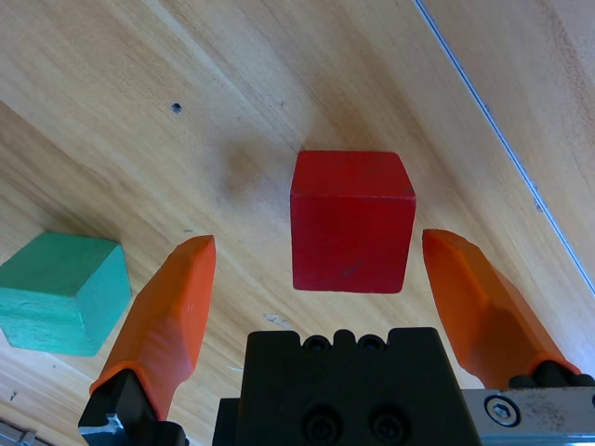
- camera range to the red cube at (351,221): 11.9 centimeters.
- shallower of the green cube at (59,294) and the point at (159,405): The point at (159,405).
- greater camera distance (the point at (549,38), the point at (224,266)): The point at (224,266).
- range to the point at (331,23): 12.4 centimeters.
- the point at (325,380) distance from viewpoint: 6.6 centimeters.
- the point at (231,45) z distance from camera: 13.1 centimeters.
